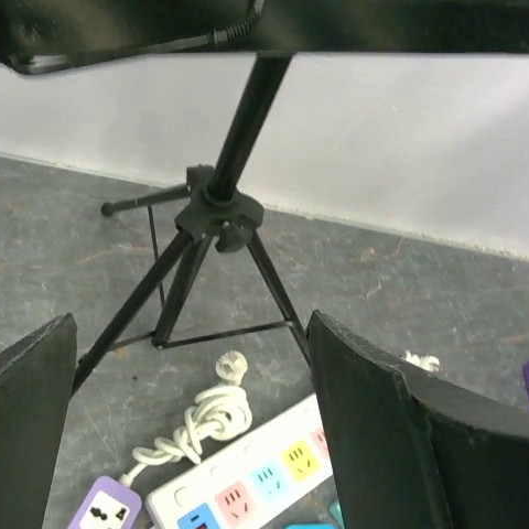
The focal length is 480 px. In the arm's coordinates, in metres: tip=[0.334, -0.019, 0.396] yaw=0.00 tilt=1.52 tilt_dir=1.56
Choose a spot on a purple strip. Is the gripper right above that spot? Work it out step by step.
Purple strip: at (106, 509)
Where the gripper would land: (108, 522)
Offset right in the image ~ -0.005 m
Offset up in the image ~ 0.006 m
Image right, in the arm's axes = (cos(yaw), sin(yaw)) = (cos(0.00), sin(0.00)) = (1.000, 0.000)
Image up, in the arm's axes = (-sin(yaw), cos(yaw)) = (0.000, 1.000)
Move = offset right * image right + offset up * image up = -0.005 * (1.000, 0.000) + 0.006 * (0.000, 1.000) = (-0.005, 0.006) m
Goal = tip + move = (0.334, -0.019) + (-0.005, 0.006) = (0.329, -0.013) m
Distance to move = sqrt((-0.005)**2 + 0.006**2) = 0.008 m
Lined up (within 0.02 m)? 0.008 < 0.02, so yes
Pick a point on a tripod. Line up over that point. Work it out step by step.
Tripod: at (215, 219)
Where the gripper would land: (108, 522)
Offset right in the image ~ 0.039 m
Offset up in the image ~ 0.151 m
Image right, in the arm's axes = (cos(yaw), sin(yaw)) = (cos(0.00), sin(0.00)) = (1.000, 0.000)
Image up, in the arm's axes = (-sin(yaw), cos(yaw)) = (0.000, 1.000)
Move = offset right * image right + offset up * image up = 0.039 * (1.000, 0.000) + 0.151 * (0.000, 1.000) = (0.039, 0.151) m
Goal = tip + move = (0.334, -0.019) + (0.039, 0.151) = (0.373, 0.132) m
Distance to move = sqrt(0.039**2 + 0.151**2) = 0.156 m
Lined up before the move (within 0.02 m)? 0.156 >= 0.02, so no
